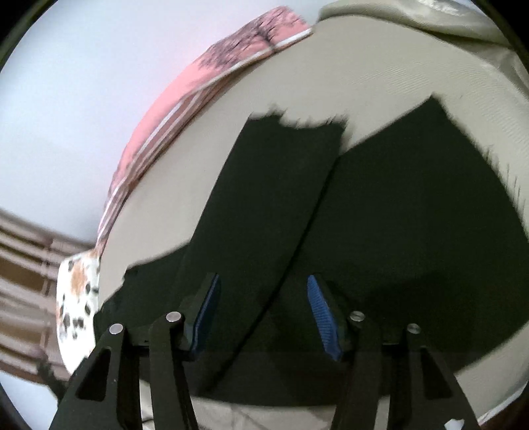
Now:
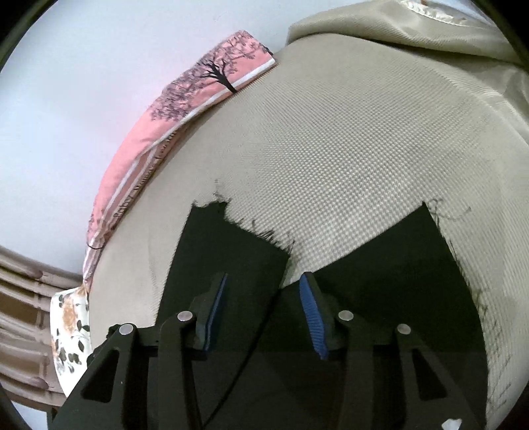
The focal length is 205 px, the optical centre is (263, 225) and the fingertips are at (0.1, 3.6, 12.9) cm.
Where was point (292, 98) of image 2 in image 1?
[329, 54]
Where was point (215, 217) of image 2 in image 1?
[269, 129]
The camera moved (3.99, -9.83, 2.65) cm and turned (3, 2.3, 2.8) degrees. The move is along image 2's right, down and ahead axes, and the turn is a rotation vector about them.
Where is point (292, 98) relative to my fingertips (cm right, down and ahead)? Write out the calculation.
Match in image 1: (329, 54)
Lens distortion: too large to triangulate
Estimated depth ≈ 18.8 cm
Right of the camera ≈ 3.1 cm
Down from the camera ≈ -13.7 cm
From the fingertips = (right, down, depth) - fingertips = (3.1, -13.7, 18.8) - (0.1, 3.6, 12.9) = (3.0, -17.3, 5.9) cm
Would the fingertips close on that exact spot? no
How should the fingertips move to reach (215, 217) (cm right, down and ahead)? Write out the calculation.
Match in image 1: (269, 129)
Lens distortion: too large to triangulate
Estimated depth ≈ 19.8 cm
Right of the camera = (x - centre x) * depth / focal length = (215 - 263) * 19.8 / 205 = -4.6 cm
Down from the camera = (y - centre y) * depth / focal length = (217 - 225) * 19.8 / 205 = -0.8 cm
From the fingertips = (right, down, depth) - fingertips = (-4.6, -0.8, 19.8) - (0.1, 3.6, 12.9) = (-4.7, -4.4, 6.9) cm
Would the fingertips close on that exact spot? no
